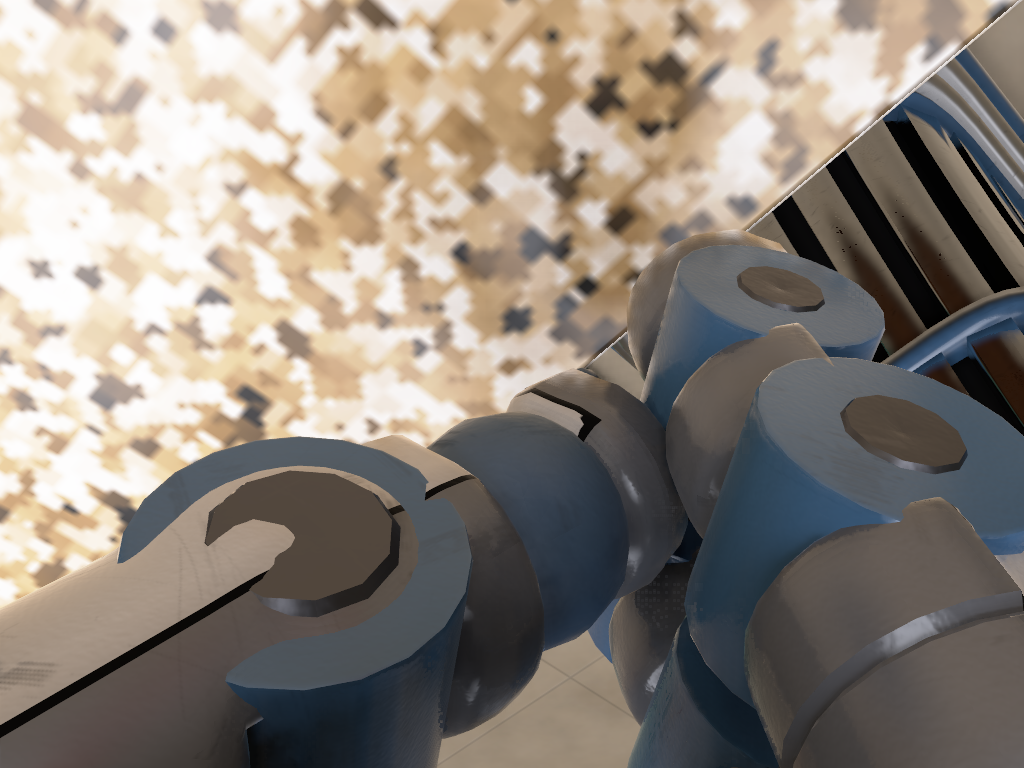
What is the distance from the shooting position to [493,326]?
15.4 centimetres

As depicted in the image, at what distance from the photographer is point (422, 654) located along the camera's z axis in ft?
0.215

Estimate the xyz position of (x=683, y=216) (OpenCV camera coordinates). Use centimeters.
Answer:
(2.6, -2.6, 14.3)

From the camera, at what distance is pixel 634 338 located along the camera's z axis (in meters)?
0.106

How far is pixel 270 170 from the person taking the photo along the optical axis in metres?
0.139

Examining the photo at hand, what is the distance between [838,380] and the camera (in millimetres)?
79

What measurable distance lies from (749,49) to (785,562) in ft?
0.275

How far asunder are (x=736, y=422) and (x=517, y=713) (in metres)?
1.720

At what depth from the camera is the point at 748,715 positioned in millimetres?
85

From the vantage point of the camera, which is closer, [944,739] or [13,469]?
[944,739]

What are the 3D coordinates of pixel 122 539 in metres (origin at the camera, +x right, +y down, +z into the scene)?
(-0.029, 0.011, 0.069)

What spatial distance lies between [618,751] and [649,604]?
1797mm

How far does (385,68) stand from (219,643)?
0.092 meters

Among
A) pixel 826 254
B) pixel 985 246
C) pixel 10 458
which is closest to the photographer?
pixel 10 458

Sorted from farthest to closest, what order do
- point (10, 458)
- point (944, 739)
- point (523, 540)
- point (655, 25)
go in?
point (10, 458) > point (655, 25) > point (523, 540) > point (944, 739)

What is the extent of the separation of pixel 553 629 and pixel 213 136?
9.0cm

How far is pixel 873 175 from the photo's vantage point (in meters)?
0.780

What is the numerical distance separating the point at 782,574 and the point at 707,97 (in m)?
0.085

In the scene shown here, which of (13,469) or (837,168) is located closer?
(13,469)

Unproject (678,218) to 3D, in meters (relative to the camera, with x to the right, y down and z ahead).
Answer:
(0.025, -0.025, 0.143)

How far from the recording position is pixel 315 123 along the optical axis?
0.135 metres

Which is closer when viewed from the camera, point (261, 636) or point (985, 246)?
point (261, 636)

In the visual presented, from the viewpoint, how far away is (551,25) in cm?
12.7
